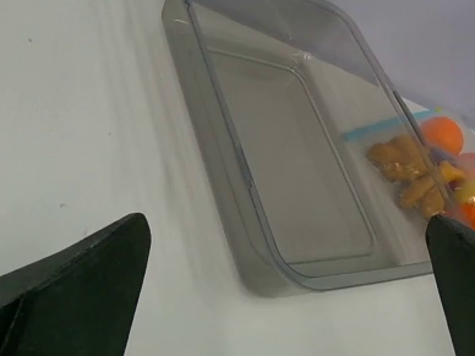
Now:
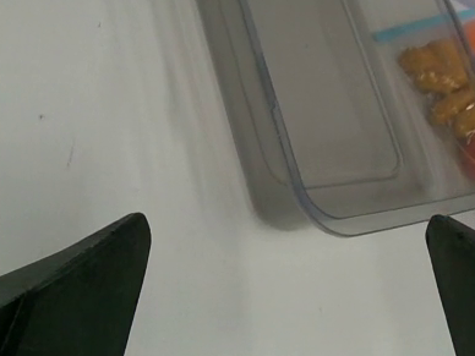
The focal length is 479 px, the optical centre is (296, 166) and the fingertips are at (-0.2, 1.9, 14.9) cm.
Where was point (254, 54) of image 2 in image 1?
[234, 148]
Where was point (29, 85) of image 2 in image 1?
[53, 181]
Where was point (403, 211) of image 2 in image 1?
[377, 271]
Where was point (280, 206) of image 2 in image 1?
[263, 276]
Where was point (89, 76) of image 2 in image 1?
[101, 173]
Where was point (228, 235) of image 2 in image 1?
[217, 302]
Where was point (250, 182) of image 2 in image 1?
[236, 258]
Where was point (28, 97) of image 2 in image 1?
[51, 190]
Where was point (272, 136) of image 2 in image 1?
[250, 210]
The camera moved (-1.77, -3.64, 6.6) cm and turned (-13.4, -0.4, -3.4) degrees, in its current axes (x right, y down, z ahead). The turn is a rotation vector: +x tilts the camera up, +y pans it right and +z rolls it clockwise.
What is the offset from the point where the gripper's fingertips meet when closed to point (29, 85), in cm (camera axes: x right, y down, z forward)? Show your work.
In image 1: (53, 181)
Lens distortion: small
Corrected for the turn = (53, 181) rotated by (13.4, 0.4, 3.4) degrees = (54, 53)
Disparity in y = 53 - 85 = -32 px
Pixels from centre = 53 - 166 = -113 px
Depth = (focal length * move down - pixels from centre * move ahead) / disparity = (479 * (-3.64) - (-113) * 6.6) / (-32) = (-1743.56 - (-745.8)) / (-32) = -997.76 / (-32) = 31.2 cm
Right of the camera: about -17.6 cm
Down from the camera: about -5.3 cm
From the fingertips = (right, down, depth) - fingertips = (-17.6, -5.3, 31.2) - (-0.2, 1.9, 14.9) = (-17.4, -7.2, 16.3) cm
Would the fingertips close on that exact spot? no
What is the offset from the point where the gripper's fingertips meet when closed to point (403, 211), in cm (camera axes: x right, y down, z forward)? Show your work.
In image 1: (377, 271)
Lens distortion: small
Corrected for the turn = (377, 271) rotated by (13.4, 0.4, 3.4) degrees = (376, 162)
Disparity in y = 162 - 211 = -49 px
Pixels from centre = 162 - 166 = -4 px
Depth = (focal length * move down - pixels from centre * move ahead) / disparity = (479 * (-3.64) - (-4) * 6.6) / (-49) = (-1743.56 - (-26.4)) / (-49) = -1717.16 / (-49) = 35.0 cm
Right of the camera = (x - centre x) * depth / focal length = (403 - 296) * 35.0 / 479 = 7.8 cm
Down from the camera = (y - centre y) * depth / focal length = (211 - 166) * 35.0 / 479 = 3.3 cm
From the fingertips = (right, down, depth) - fingertips = (7.8, 3.3, 35.0) - (-0.2, 1.9, 14.9) = (8.0, 1.4, 20.1) cm
Would the fingertips close on that exact spot? no
